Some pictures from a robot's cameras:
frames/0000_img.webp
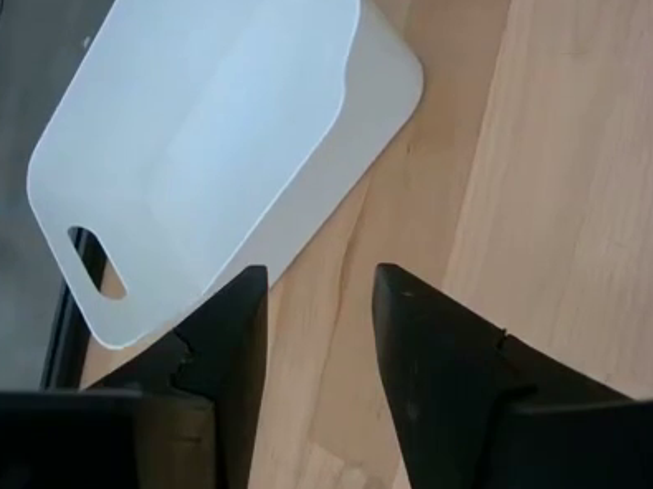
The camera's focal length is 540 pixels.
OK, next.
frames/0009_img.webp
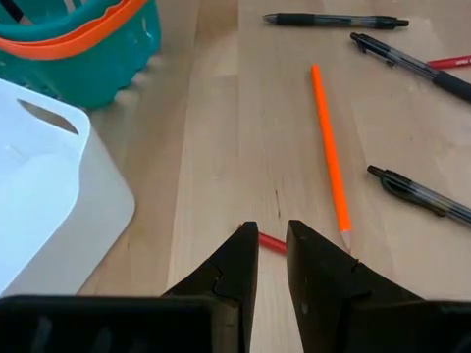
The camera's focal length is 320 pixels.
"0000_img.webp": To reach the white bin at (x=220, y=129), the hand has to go left.
